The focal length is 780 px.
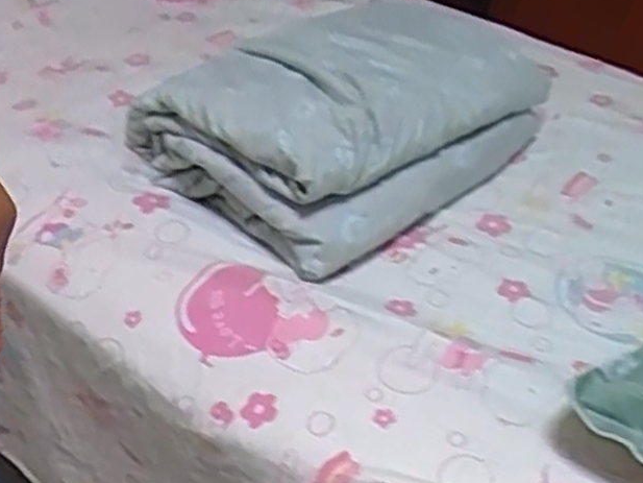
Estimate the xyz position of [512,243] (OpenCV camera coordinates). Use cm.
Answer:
(21.9, 0.2, 89.6)

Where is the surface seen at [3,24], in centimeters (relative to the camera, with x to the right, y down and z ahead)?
(-49.5, -33.8, 120.0)

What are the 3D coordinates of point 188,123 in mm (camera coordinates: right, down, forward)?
(-148, -131, 860)

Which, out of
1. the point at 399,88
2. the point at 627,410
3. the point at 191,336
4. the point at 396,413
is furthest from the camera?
the point at 399,88

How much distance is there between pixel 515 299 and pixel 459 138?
0.204m

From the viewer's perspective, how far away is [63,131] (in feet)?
3.364

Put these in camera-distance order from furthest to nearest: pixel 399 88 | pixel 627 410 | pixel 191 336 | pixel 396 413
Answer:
pixel 399 88 → pixel 191 336 → pixel 396 413 → pixel 627 410

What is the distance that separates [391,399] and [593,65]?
68.5 centimetres

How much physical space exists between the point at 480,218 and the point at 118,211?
42.2cm

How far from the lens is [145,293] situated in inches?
31.81

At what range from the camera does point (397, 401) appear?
70.9 centimetres

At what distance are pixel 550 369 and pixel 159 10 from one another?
2.850 ft

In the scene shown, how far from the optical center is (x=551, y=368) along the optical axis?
74.1cm

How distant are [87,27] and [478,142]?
0.702 m

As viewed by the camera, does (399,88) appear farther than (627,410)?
Yes

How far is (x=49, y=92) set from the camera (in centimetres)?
109.1

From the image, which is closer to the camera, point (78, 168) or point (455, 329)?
point (455, 329)

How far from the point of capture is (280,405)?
2.345 ft

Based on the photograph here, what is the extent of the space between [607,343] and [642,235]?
204 mm

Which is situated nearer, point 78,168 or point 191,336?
point 191,336

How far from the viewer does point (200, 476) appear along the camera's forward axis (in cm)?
75.7

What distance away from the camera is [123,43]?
4.063 ft

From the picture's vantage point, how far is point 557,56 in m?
1.143
